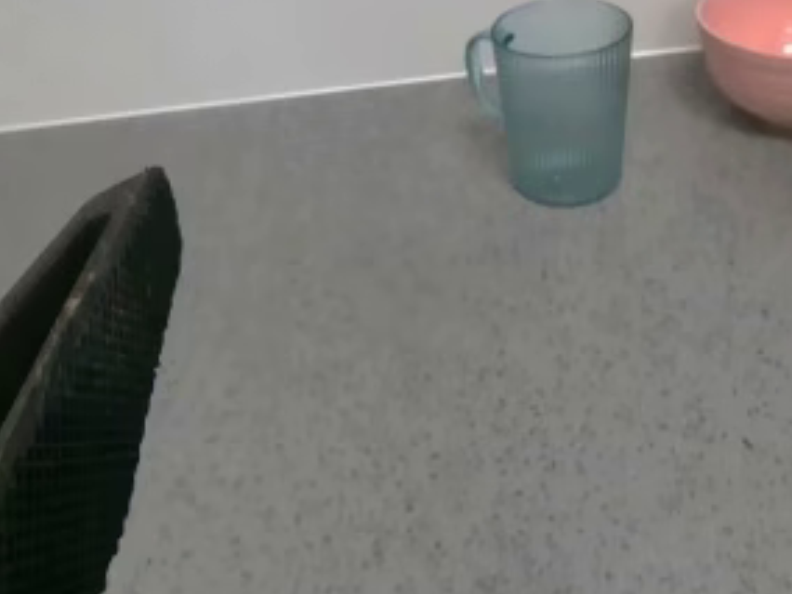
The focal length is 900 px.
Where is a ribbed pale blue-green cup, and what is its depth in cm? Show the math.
Pixel: (553, 96)
Edge pixels: (549, 1), (549, 204)
Size in the image = 204 − 1 = 203 px
True size ≈ 13.0 cm
Depth = focal length × true size / size in the image = 900 × 13.0 / 203 = 57.6 cm
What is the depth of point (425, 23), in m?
0.720
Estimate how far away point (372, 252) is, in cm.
56.2
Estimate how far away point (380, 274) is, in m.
0.543
